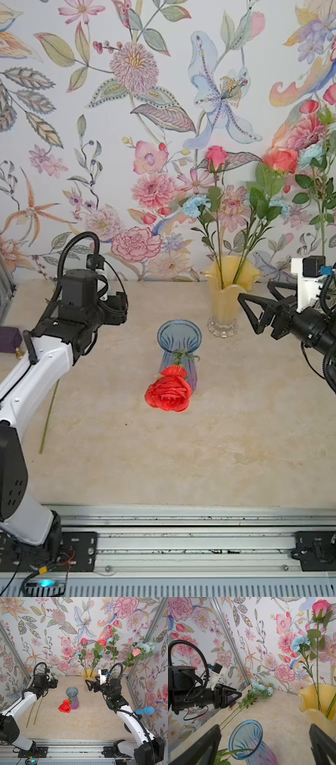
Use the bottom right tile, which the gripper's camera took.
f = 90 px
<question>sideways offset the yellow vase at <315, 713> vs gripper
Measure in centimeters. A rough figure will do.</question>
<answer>right 14 cm</answer>
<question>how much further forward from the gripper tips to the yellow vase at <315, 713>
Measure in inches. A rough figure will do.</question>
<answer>approx. 5 in</answer>
